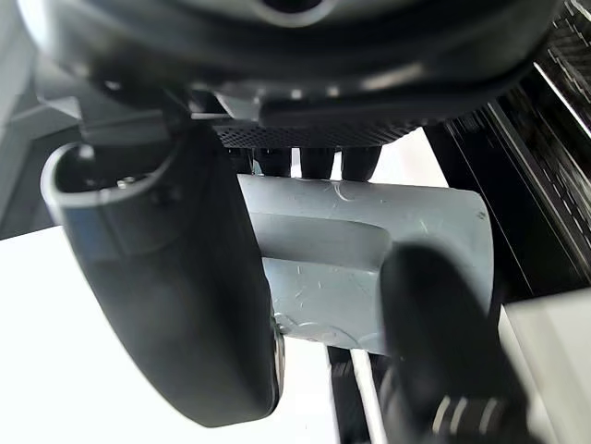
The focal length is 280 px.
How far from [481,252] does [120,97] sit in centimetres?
10.8

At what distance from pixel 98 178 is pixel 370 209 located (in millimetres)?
80

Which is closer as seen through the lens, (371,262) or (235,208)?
(235,208)

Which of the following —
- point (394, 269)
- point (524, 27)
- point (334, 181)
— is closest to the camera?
point (524, 27)

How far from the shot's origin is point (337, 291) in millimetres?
93

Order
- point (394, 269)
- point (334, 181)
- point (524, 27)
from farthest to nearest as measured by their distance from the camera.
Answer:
point (334, 181), point (394, 269), point (524, 27)

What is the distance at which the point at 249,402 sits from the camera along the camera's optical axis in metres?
0.074

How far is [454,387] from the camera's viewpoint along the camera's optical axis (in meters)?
0.052

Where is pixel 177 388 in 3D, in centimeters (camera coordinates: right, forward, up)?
(-2.8, 6.4, -3.8)

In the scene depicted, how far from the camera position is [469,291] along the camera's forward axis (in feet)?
0.220

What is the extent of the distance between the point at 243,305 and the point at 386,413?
1.56 inches

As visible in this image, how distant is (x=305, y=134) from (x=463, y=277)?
55mm

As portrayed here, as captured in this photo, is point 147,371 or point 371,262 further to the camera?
point 371,262

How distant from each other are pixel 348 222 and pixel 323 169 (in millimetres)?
27

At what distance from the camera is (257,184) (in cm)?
11.1

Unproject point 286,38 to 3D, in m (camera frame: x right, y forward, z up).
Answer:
(-0.002, 0.040, 0.027)

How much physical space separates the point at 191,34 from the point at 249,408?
0.083 meters

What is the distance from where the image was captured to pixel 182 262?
0.170ft

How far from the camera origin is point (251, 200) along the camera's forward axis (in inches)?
4.17

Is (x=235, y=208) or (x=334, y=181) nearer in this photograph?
(x=235, y=208)

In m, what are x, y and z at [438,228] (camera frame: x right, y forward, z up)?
(0.047, 0.094, -0.001)

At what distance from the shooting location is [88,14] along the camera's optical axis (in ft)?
0.129

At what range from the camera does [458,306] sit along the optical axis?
6.2 cm
